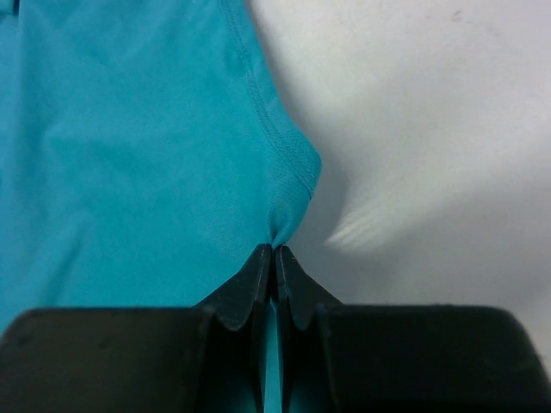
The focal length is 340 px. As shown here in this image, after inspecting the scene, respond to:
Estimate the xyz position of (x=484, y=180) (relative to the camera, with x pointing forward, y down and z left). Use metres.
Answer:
(0.169, -0.013, -0.106)

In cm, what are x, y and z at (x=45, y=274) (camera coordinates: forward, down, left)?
(22.8, 4.7, 15.5)

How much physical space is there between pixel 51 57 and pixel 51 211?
0.387ft

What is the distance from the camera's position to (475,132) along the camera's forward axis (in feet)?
0.564

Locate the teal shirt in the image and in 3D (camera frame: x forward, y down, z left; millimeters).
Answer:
[129,155], at (229, -34, 98)

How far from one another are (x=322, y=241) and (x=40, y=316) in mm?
168

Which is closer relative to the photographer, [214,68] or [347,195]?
[347,195]

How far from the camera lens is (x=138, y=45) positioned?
23.1cm

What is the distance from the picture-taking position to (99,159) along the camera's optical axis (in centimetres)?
23.7

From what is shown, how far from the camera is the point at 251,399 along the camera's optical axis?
0.080m

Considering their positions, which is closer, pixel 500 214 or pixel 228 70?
pixel 500 214

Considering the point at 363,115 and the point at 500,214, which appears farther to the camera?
the point at 363,115

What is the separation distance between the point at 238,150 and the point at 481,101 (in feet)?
0.438

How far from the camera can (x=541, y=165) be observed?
16.1 cm

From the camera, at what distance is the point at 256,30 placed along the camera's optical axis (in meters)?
0.217

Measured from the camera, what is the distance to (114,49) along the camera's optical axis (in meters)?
0.238

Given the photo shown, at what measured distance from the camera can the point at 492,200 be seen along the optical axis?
16.7cm
